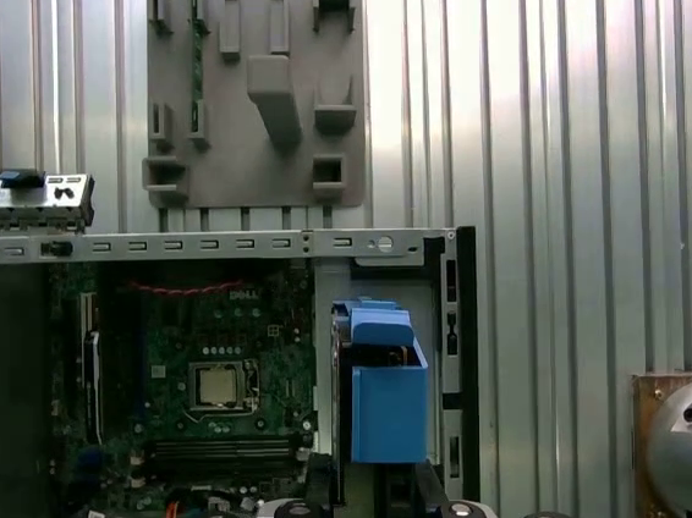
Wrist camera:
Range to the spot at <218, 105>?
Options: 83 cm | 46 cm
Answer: 46 cm
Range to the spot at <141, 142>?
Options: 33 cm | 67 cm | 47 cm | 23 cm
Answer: 47 cm
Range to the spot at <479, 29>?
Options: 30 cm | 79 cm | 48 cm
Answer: 48 cm
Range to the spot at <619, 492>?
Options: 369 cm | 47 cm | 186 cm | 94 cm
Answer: 47 cm
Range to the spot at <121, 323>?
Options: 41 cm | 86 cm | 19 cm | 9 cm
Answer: 41 cm
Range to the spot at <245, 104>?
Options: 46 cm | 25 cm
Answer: 46 cm
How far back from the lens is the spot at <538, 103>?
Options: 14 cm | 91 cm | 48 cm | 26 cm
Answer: 48 cm
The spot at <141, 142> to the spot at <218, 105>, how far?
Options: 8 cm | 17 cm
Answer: 8 cm
